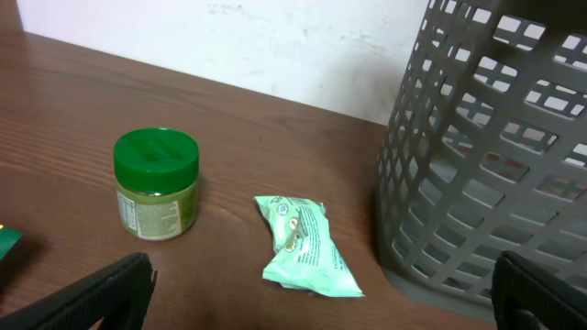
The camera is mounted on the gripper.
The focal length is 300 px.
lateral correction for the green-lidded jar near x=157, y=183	left
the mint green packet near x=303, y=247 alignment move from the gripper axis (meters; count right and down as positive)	(0.01, 0.10)
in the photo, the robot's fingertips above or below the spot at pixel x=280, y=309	above
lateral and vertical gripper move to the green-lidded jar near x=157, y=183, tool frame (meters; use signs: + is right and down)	(-0.11, 0.04)
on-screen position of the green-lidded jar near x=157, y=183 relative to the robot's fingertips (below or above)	above
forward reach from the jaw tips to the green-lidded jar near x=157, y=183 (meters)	0.13
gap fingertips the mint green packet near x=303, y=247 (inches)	6
